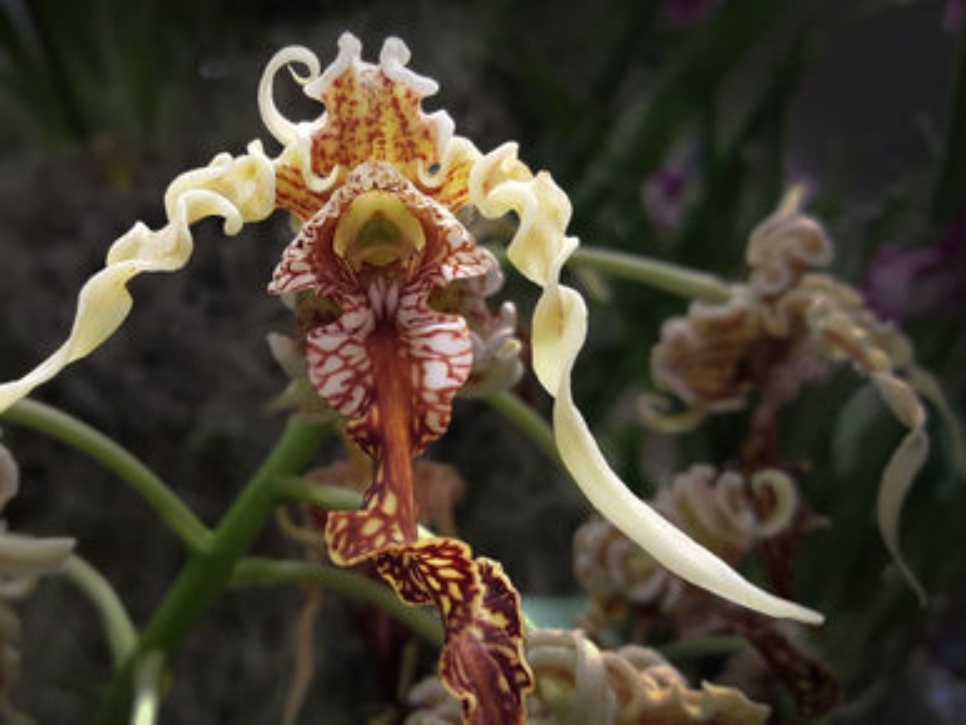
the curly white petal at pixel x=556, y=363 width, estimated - 7 mm
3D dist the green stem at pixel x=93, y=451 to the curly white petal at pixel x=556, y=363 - 81 mm
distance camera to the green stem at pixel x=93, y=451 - 258 mm
